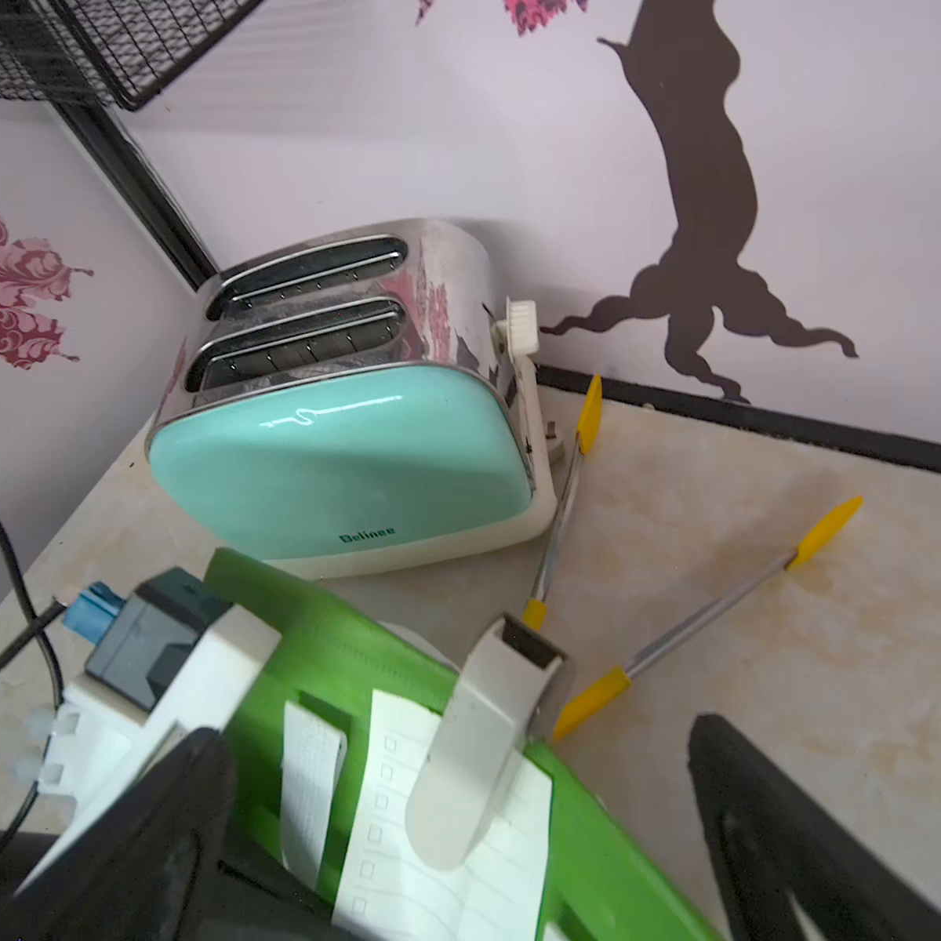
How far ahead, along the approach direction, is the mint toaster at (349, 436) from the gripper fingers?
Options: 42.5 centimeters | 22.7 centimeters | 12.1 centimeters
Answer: 22.7 centimeters
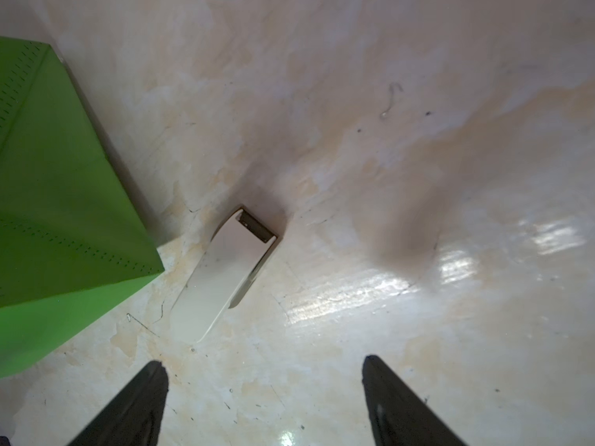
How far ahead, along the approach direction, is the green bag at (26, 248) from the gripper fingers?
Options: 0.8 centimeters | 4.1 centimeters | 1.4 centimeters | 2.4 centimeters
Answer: 4.1 centimeters
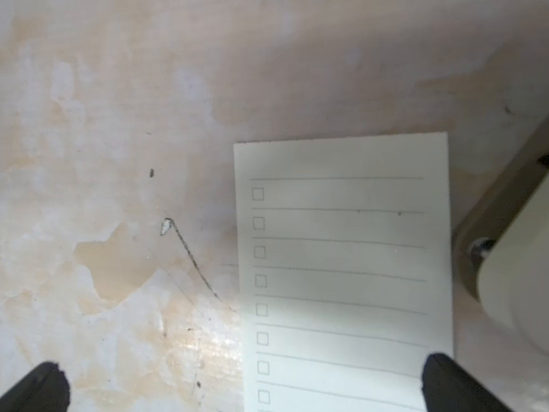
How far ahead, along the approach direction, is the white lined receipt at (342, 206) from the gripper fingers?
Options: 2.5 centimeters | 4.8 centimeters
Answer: 4.8 centimeters
